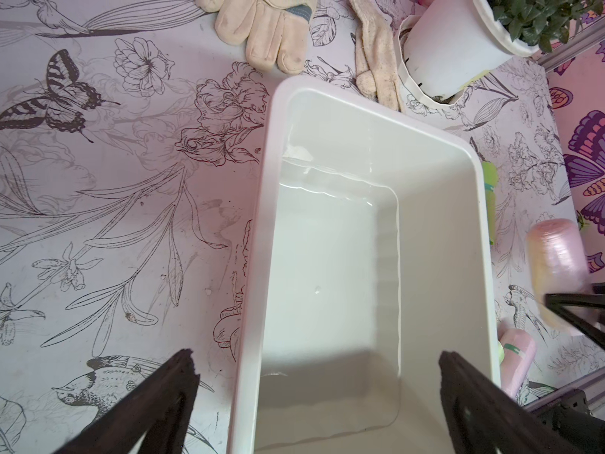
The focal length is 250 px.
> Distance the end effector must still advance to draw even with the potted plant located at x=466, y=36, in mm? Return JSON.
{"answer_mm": 338}
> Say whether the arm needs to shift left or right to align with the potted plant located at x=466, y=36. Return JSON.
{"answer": "right"}
